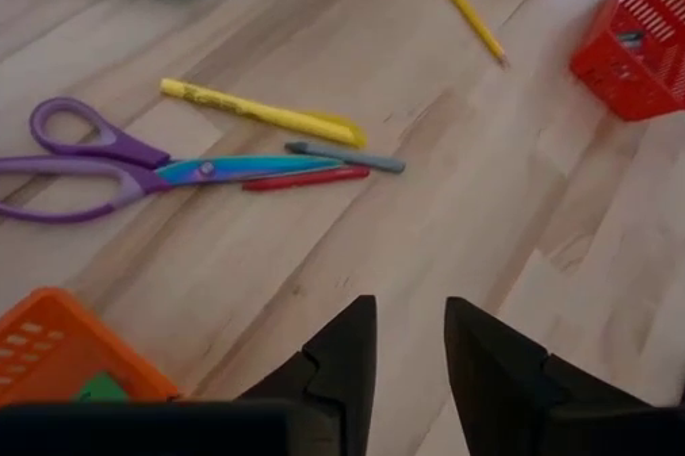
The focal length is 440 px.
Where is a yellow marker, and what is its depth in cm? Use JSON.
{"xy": [328, 126], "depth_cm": 30.6}
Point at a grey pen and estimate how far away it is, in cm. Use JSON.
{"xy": [386, 164], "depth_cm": 32.1}
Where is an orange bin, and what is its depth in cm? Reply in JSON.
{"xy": [45, 348], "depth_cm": 21.9}
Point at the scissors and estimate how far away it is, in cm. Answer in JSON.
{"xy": [118, 157], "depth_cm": 25.5}
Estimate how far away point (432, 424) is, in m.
0.298
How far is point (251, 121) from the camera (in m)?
0.297
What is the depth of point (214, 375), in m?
0.256
